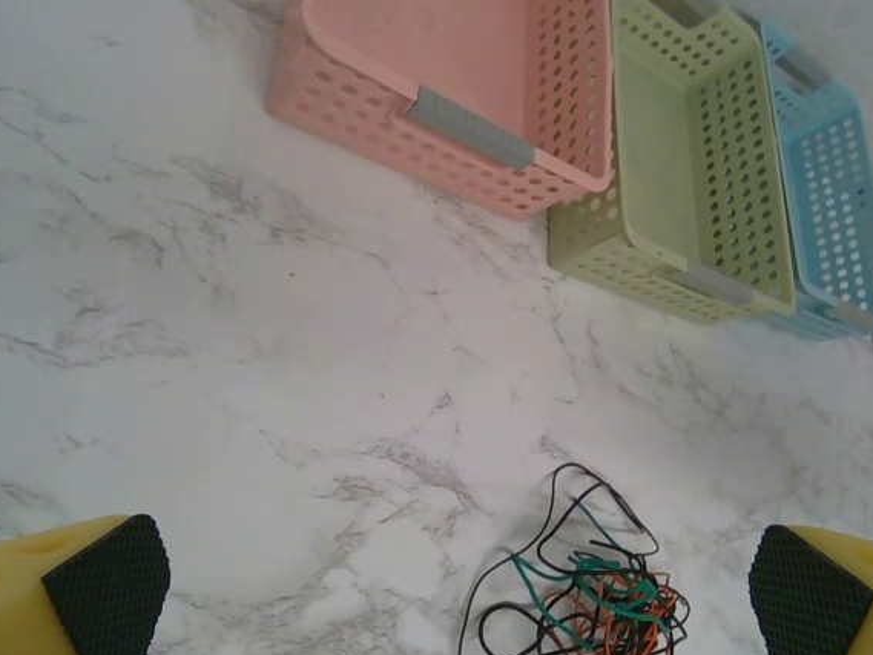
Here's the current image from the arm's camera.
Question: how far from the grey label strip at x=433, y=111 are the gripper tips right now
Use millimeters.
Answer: 273 mm.

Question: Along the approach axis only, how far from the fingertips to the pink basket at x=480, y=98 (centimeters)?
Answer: 42.2 cm.

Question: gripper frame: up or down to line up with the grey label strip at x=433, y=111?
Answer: Up.

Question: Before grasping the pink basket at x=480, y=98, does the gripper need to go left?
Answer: No.

